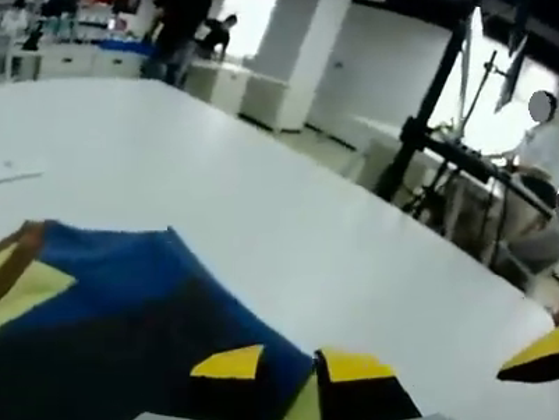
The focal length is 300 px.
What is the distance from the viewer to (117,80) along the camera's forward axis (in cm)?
70.4

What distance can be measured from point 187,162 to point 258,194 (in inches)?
4.07

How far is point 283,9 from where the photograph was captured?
147.26 inches

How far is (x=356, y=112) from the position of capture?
177.39 inches

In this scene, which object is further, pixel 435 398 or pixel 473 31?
pixel 473 31

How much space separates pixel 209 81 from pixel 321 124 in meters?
2.80

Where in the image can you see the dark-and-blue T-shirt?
(42, 356)

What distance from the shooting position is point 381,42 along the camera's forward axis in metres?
4.06

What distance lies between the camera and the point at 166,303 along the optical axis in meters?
0.16

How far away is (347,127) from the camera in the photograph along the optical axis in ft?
15.20

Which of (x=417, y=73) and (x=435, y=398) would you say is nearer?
(x=435, y=398)

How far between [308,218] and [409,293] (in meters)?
0.14

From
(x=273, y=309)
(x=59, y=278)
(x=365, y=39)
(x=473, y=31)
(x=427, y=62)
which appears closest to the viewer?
(x=59, y=278)

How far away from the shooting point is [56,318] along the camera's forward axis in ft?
0.40

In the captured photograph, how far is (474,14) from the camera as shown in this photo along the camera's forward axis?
0.44 m

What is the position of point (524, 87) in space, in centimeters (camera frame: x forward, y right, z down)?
(282.4, 342.5, -180.0)

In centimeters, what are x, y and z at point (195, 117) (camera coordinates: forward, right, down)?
(54.9, -16.5, -18.2)

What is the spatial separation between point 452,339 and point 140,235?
278mm
